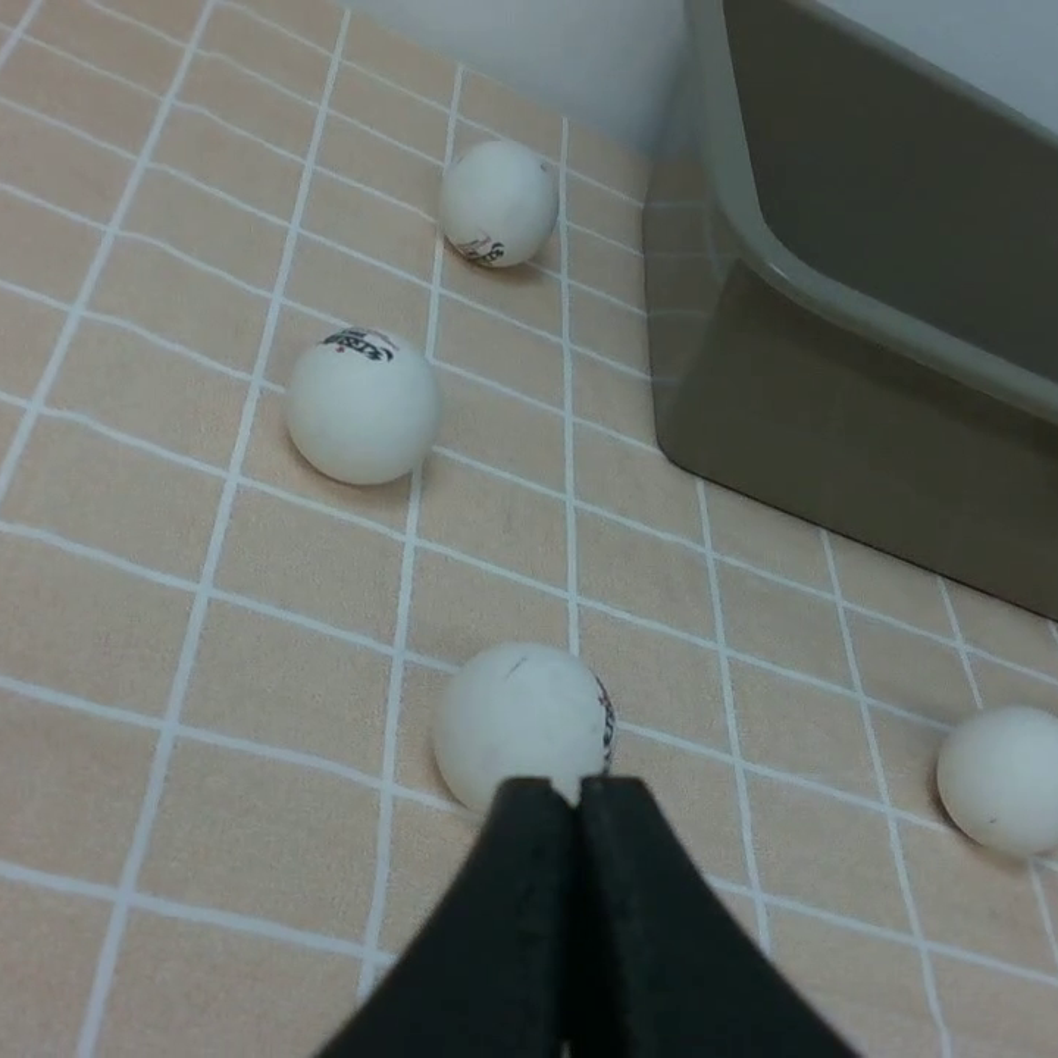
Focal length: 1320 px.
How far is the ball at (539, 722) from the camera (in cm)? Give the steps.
Actual span: about 3.9 cm
Edge pixels: (431, 733), (613, 715)
Span in the image = sqrt((613 - 431)^2 + (733 - 715)^2) = 183 px
Distance from the camera = focal length * actual span / span in the image = 1320 * 3.9 / 183 = 28.1 cm
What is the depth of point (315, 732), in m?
0.29
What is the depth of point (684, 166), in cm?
45.9
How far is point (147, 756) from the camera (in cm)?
26.4
